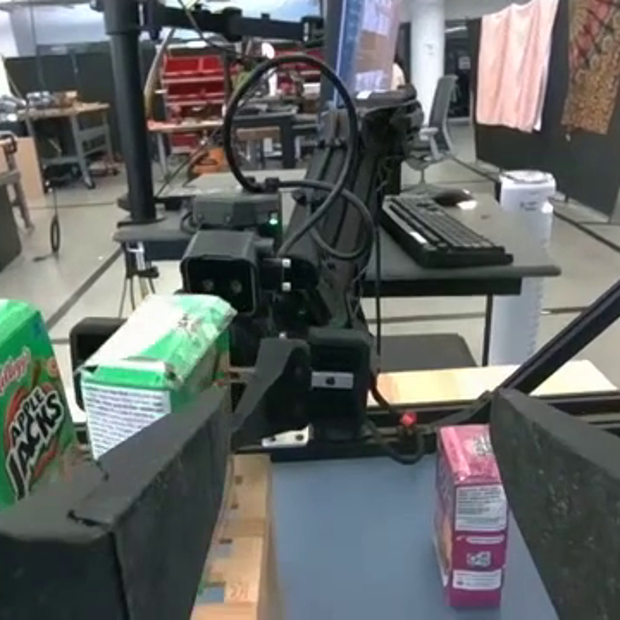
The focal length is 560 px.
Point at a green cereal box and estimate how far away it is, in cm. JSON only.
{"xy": [159, 362], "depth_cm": 20.4}
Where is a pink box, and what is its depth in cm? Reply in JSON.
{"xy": [472, 510], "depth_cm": 38.8}
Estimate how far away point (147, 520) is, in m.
0.07
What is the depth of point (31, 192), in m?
4.74
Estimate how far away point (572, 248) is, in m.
3.72
